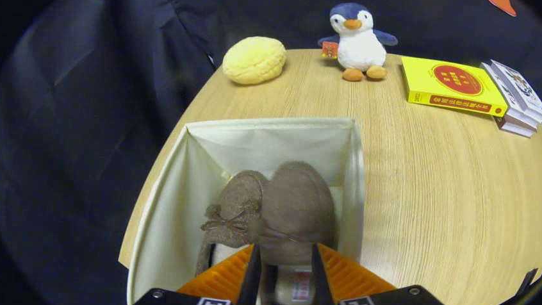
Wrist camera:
1. What's the camera's distance to the round yellow bun at (254, 59)?
45 cm.
2. Distance from the plush penguin at (359, 42) to the brown felt-like shoe at (298, 209)?
44 cm.
3. how far away is the open cream fabric box at (170, 212) from the camera in this shot
21 cm.
4. how far between the wooden counter at (445, 193) and the open cream fabric box at (170, 212)
41 cm.
5. what is distance of the brown felt-like shoe at (298, 209) to the camera
22 cm.
